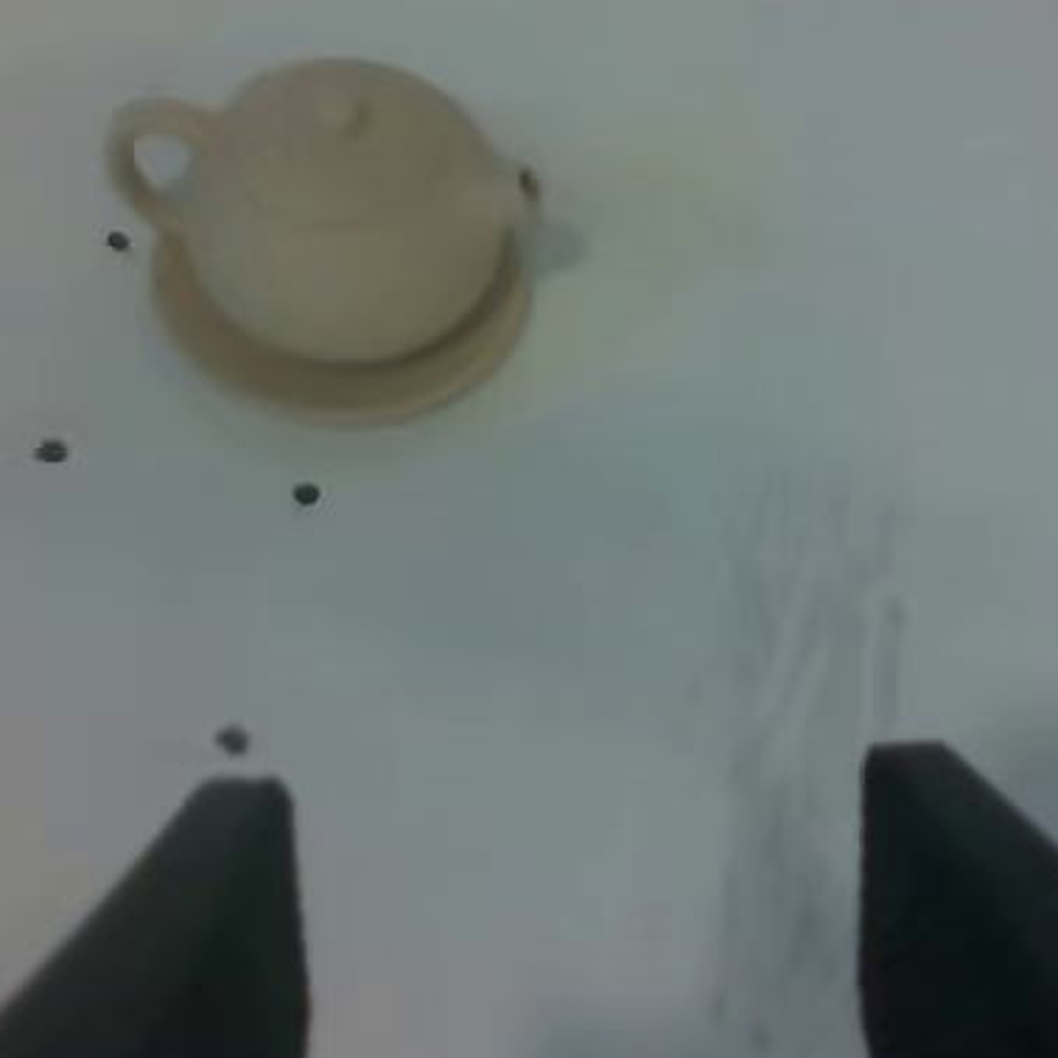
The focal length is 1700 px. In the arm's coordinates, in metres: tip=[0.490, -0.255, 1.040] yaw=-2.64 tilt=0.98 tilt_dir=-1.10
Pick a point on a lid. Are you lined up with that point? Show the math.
Lid: pixel (334, 138)
Going straight down, the gripper lands: below the picture
Error right in the picture: about -0.024 m
Error up in the picture: about 0.263 m
Picture right, in the arm's axes = (cos(yaw), sin(yaw)) = (cos(-2.64), sin(-2.64)) = (-0.877, -0.481)
Picture up, in the arm's axes = (-sin(yaw), cos(yaw)) = (0.481, -0.877)
Move = error right * picture right + error up * picture up = -0.024 * (-0.877, -0.481) + 0.263 * (0.481, -0.877) = (0.148, -0.219) m
New position = tip + move = (0.490, -0.255) + (0.148, -0.219) = (0.638, -0.474) m
Distance to move = sqrt(0.148^2 + (-0.219)^2) = 0.264 m
Lined up (within 0.02 m)? 0.264 >= 0.02, so no
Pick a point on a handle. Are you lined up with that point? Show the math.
Handle: pixel (141, 121)
Going straight down, the gripper lands: below the picture
Error right in the picture: about -0.076 m
Error up in the picture: about 0.277 m
Picture right, in the arm's axes = (cos(yaw), sin(yaw)) = (cos(-2.64), sin(-2.64)) = (-0.877, -0.481)
Picture up, in the arm's axes = (-sin(yaw), cos(yaw)) = (0.481, -0.877)
Move = error right * picture right + error up * picture up = -0.076 * (-0.877, -0.481) + 0.277 * (0.481, -0.877) = (0.200, -0.206) m
New position = tip + move = (0.490, -0.255) + (0.200, -0.206) = (0.690, -0.461) m
Distance to move = sqrt(0.200^2 + (-0.206)^2) = 0.287 m
Lined up (within 0.02 m)? 0.287 >= 0.02, so no
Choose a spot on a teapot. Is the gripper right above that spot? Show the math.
Teapot: pixel (345, 208)
Going straight down, the gripper lands: below the picture
Error right in the picture: about -0.021 m
Error up in the picture: about 0.246 m
Picture right, in the arm's axes = (cos(yaw), sin(yaw)) = (cos(-2.64), sin(-2.64)) = (-0.877, -0.481)
Picture up, in the arm's axes = (-sin(yaw), cos(yaw)) = (0.481, -0.877)
Move = error right * picture right + error up * picture up = -0.021 * (-0.877, -0.481) + 0.246 * (0.481, -0.877) = (0.137, -0.206) m
New position = tip + move = (0.490, -0.255) + (0.137, -0.206) = (0.627, -0.461) m
Distance to move = sqrt(0.137^2 + (-0.206)^2) = 0.247 m
Lined up (within 0.02 m)? 0.247 >= 0.02, so no
